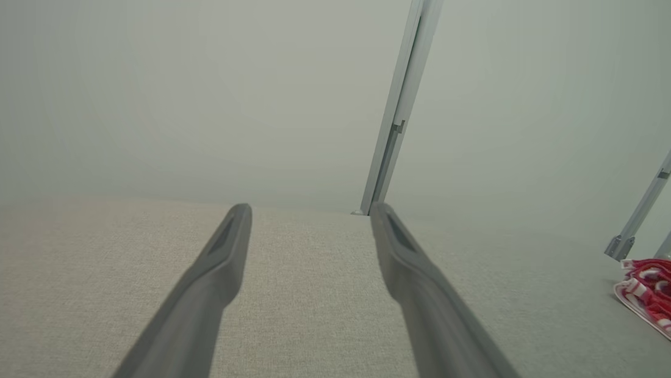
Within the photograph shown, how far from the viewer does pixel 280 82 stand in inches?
25.88

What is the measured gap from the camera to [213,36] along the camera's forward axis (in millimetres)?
592

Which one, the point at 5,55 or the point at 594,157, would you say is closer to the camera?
the point at 5,55

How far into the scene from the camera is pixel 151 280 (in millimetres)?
276

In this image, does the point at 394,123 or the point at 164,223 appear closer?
the point at 164,223

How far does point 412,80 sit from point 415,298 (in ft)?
2.457

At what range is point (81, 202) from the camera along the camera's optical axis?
0.389m

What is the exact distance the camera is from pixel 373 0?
2.101 feet

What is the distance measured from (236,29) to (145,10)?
17.2 centimetres

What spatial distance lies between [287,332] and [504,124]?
2.689 ft

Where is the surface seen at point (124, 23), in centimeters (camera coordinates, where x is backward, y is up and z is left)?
(-54.2, 32.1, 40.8)

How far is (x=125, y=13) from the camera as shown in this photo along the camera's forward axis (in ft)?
1.760

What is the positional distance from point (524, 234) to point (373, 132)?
1.280 ft

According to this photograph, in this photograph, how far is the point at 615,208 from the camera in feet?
3.387

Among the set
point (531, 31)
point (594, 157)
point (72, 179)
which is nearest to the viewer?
point (72, 179)

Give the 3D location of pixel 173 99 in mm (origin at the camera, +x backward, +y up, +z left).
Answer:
(-616, 192, 346)

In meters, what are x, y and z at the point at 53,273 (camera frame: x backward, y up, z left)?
(-0.258, -0.081, 0.267)

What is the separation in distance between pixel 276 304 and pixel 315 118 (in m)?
0.509

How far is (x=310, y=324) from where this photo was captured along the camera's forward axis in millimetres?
267

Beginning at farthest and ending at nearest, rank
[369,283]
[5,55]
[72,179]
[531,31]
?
[531,31]
[72,179]
[5,55]
[369,283]

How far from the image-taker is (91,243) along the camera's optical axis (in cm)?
30.9

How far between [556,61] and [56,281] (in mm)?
1071

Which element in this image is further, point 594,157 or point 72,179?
point 594,157
